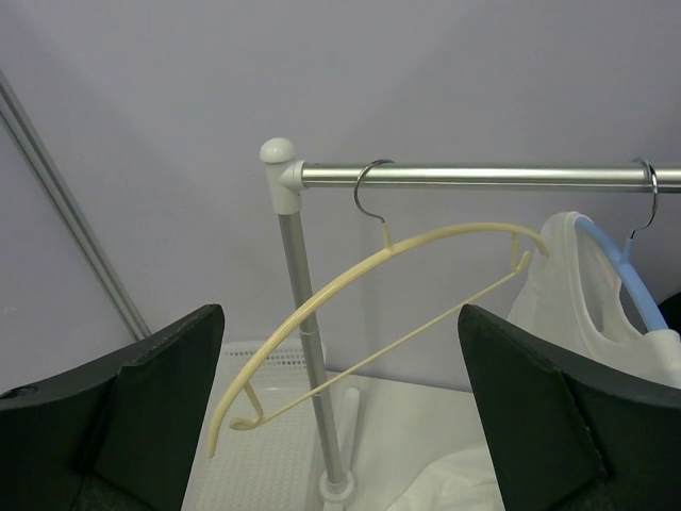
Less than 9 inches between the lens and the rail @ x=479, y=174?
nope
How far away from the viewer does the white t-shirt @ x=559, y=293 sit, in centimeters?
approx. 43.9 centimeters
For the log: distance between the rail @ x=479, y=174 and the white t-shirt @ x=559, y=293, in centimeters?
approx. 21.5 centimeters
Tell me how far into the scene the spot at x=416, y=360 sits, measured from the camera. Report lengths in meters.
approx. 0.778 meters
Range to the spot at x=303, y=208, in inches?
approx. 26.0 inches
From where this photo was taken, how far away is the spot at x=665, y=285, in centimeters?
approx. 54.2 centimeters
